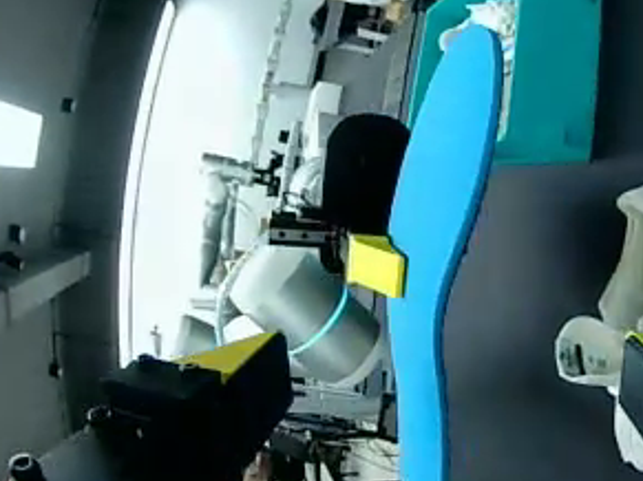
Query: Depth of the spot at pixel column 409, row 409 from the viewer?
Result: about 0.23 metres
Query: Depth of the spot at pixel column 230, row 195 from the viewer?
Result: about 1.84 metres
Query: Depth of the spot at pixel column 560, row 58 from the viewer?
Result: about 0.49 metres
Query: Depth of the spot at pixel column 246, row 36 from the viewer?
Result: about 4.53 metres
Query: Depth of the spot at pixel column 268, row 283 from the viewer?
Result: about 0.47 metres
